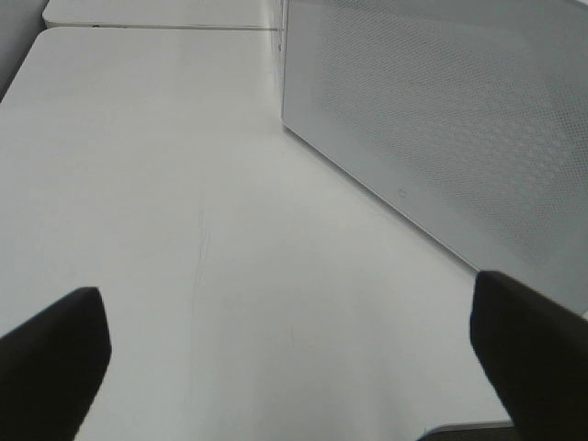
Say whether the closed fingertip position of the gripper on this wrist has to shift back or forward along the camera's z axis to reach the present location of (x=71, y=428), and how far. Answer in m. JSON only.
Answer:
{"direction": "back", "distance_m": 0.018}

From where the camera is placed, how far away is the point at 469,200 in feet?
1.27

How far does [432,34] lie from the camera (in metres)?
0.34

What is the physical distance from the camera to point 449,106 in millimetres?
359

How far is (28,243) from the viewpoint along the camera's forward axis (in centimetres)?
43.5

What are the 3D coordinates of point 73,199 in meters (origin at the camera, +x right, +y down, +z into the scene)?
(-0.227, -0.001, 0.474)

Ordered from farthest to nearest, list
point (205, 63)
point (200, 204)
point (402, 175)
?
point (205, 63) > point (200, 204) > point (402, 175)

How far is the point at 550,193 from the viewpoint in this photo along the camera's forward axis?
1.072ft

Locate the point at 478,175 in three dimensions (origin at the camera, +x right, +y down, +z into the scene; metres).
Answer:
(0.150, -0.021, 0.368)

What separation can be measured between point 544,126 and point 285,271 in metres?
0.24

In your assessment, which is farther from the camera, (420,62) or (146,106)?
(146,106)

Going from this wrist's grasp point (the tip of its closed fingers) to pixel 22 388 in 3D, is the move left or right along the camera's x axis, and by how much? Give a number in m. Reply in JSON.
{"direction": "left", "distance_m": 0.050}

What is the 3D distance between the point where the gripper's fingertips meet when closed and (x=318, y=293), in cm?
29.8

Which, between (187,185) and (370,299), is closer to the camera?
(370,299)

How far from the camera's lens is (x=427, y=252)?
44.9 centimetres

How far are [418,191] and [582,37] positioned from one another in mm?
194

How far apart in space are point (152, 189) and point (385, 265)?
257 millimetres

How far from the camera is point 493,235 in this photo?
38.7cm

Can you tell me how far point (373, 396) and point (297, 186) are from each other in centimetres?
22.8

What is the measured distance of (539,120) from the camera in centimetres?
30.9

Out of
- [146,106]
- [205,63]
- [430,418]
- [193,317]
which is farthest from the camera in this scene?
[205,63]

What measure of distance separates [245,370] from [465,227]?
0.744 feet

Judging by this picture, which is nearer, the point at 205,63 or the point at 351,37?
the point at 351,37

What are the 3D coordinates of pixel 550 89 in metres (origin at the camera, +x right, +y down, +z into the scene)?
(0.166, -0.071, 0.293)

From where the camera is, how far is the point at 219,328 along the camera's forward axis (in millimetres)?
387

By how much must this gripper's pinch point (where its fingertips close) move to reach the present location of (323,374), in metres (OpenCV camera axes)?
(0.025, 0.108, 0.245)

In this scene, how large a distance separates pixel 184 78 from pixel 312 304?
14.86 inches
